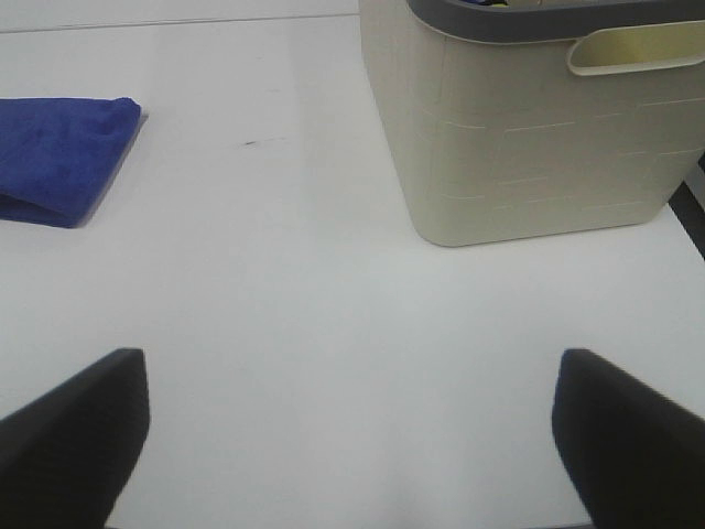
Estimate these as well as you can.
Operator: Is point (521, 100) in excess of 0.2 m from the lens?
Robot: Yes
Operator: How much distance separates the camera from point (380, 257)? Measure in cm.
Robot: 44.8
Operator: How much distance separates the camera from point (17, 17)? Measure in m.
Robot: 0.697
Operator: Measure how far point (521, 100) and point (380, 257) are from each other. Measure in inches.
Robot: 6.8
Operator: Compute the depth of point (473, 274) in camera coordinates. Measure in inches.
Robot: 17.2
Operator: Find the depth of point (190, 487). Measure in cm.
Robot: 33.5
